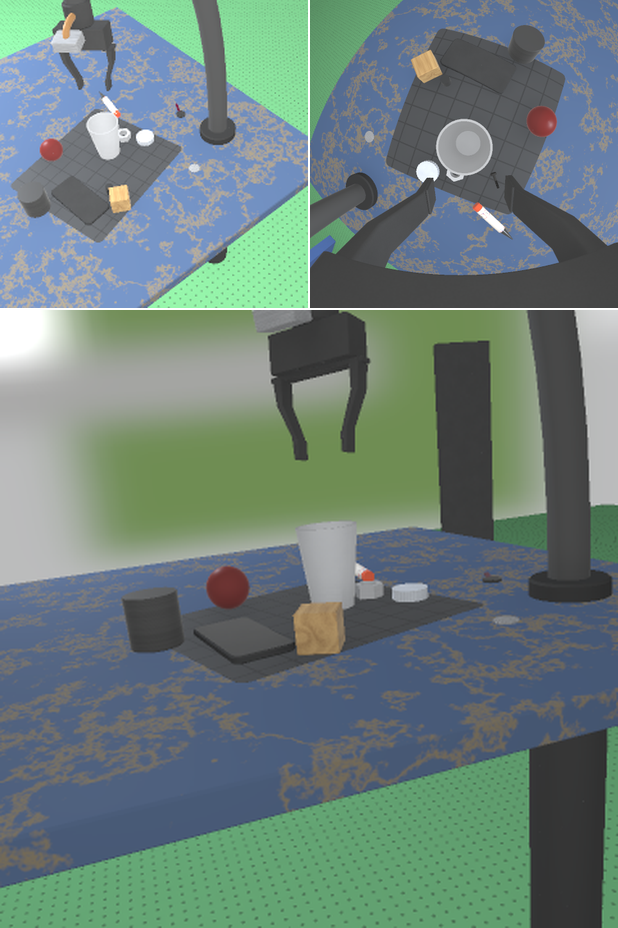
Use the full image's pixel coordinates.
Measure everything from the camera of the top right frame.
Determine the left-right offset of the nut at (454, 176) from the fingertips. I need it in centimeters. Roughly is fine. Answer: Probably 3 cm left.
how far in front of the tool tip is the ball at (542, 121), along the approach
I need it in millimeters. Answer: About 129 mm.
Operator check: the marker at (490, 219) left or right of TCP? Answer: Right, no doubt.
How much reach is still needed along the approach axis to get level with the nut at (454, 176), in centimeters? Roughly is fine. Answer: Around 16 cm forward.
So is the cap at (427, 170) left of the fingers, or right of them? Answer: My answer: left.
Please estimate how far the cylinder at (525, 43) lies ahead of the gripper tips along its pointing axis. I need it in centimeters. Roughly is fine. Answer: Around 15 cm to go.
